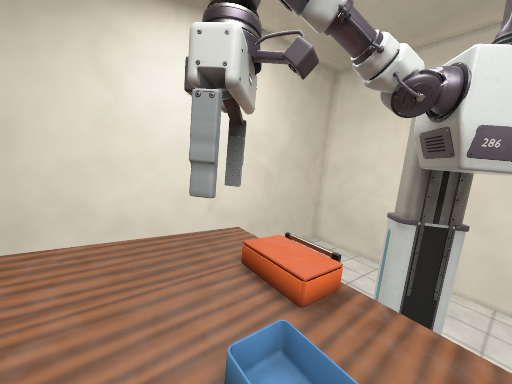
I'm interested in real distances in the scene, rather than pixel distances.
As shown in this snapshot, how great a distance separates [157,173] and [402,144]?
8.376 feet

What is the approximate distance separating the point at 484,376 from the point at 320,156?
9.818 feet

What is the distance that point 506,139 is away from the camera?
1.470ft

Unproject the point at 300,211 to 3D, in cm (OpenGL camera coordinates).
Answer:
(63.3, -27.7, -303.2)

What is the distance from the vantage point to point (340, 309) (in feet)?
1.276

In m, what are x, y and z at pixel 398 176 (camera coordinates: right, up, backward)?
(1.604, 0.175, -2.400)

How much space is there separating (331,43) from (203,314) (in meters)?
2.853

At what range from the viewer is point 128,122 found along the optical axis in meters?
1.626

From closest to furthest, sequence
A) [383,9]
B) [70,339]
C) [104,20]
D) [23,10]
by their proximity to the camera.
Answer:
[70,339] < [23,10] < [104,20] < [383,9]

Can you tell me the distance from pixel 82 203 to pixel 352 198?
283.8 centimetres

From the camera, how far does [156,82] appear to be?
1.695 meters

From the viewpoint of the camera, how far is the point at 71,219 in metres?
1.515

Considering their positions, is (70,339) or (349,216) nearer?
(70,339)

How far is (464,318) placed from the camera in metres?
1.686

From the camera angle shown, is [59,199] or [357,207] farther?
[357,207]

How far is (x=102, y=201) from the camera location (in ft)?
5.274

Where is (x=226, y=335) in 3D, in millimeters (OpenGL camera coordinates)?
(-42, -206, -306)

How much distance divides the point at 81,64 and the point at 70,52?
77mm

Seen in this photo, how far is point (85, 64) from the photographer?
4.685 ft

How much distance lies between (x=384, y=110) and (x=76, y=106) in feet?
9.690

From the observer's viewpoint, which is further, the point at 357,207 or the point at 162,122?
the point at 357,207

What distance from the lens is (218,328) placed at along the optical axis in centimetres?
31.7

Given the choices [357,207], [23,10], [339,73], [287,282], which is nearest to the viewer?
[287,282]
